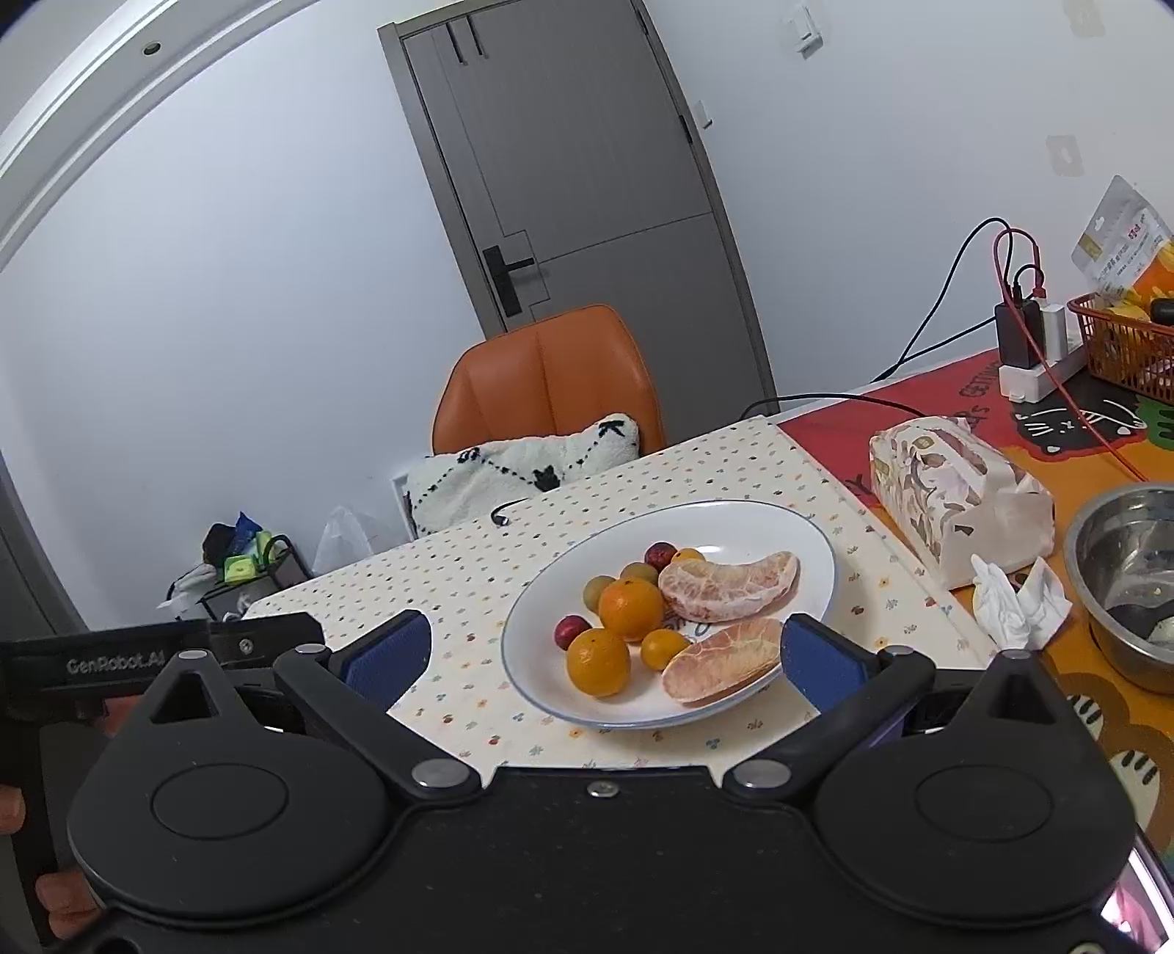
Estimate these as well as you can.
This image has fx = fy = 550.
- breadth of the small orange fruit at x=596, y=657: 4 cm
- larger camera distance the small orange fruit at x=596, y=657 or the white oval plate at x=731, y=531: the white oval plate
